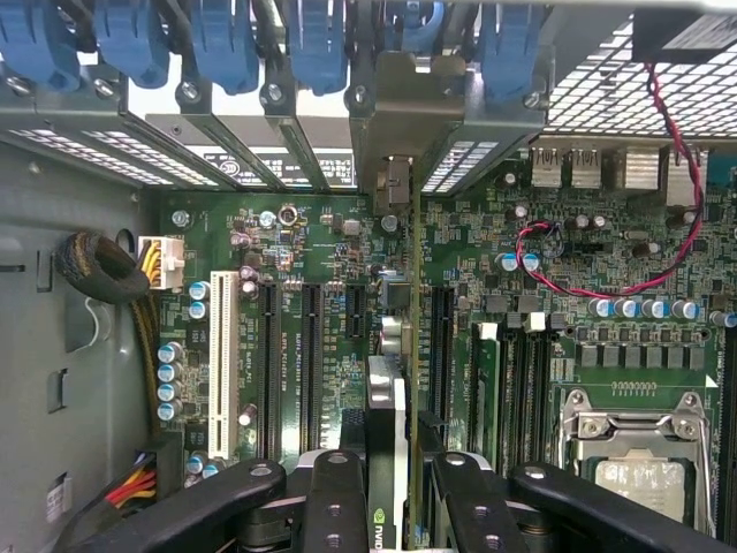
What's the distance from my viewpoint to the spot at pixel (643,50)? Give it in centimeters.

Along the camera's viewing axis, the spot at pixel (643,50) is 8.9 centimeters out.

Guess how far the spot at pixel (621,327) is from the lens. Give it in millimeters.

The spot at pixel (621,327) has a depth from the camera of 217 millimeters.

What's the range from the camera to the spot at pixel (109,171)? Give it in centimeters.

The spot at pixel (109,171) is at a depth of 17.3 centimeters.

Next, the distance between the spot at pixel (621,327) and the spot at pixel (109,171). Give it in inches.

Straight-line distance, the spot at pixel (621,327) to the spot at pixel (109,171): 9.3 inches.

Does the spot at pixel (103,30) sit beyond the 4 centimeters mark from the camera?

Yes

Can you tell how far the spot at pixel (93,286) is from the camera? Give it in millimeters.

The spot at pixel (93,286) lies at roughly 157 millimeters from the camera.

